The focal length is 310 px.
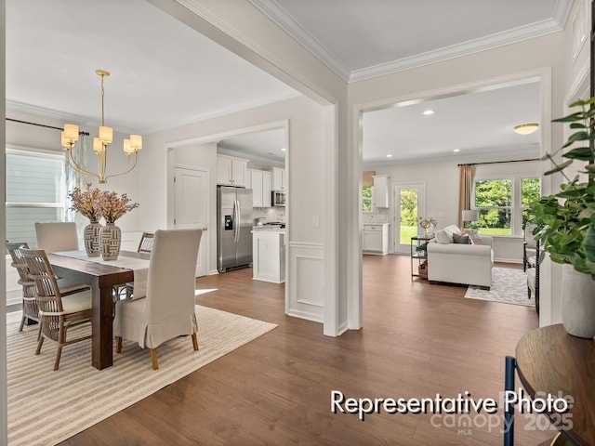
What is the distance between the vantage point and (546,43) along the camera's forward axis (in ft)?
7.91

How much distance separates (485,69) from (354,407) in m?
2.83

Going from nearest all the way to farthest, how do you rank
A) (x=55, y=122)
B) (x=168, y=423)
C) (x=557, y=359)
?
(x=557, y=359)
(x=168, y=423)
(x=55, y=122)

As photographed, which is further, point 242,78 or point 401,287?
point 401,287

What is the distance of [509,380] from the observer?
100cm

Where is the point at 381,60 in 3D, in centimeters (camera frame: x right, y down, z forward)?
(80, -154, 297)

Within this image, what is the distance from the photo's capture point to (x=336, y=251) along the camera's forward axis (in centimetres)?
314

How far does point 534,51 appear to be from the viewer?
96.7 inches

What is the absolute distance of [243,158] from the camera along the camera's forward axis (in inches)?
290

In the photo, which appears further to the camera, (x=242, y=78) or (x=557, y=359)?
(x=242, y=78)

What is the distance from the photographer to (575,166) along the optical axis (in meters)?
2.36

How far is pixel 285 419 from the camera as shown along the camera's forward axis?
73.3 inches

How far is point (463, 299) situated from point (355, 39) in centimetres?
371

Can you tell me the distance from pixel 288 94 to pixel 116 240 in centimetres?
247

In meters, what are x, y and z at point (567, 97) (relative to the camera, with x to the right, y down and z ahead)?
(1.87, -0.87, 2.16)

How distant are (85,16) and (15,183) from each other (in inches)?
126

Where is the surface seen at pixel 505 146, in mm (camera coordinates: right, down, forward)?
(4701, -1735, 7074)

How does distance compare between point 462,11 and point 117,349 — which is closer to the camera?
point 462,11

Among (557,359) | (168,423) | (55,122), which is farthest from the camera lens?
(55,122)

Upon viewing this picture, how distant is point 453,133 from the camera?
595 cm

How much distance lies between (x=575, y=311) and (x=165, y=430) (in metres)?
2.03

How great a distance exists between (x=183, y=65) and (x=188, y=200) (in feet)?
9.80

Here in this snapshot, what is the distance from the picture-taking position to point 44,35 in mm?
2590
